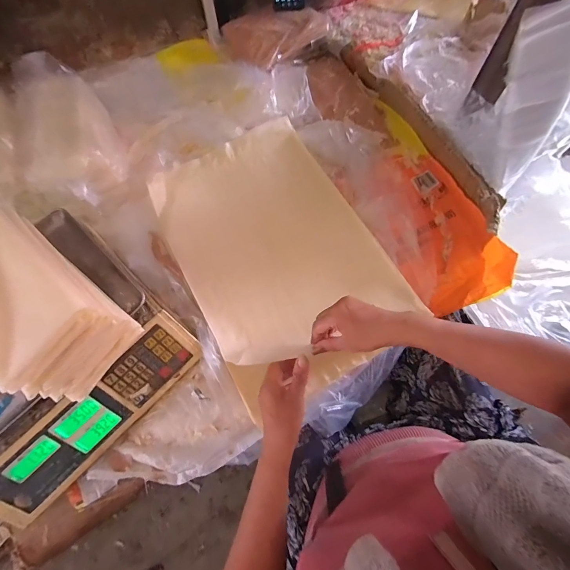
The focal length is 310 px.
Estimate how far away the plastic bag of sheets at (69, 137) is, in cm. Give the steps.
Edges: (46, 52), (46, 191)
Actual size ~ 25.7 cm
Size in pixels = 191 - 52 = 139 px
Distance from the camera = focal length * actual size / size in pixels = 310 * 25.7 / 139 = 57.3 cm
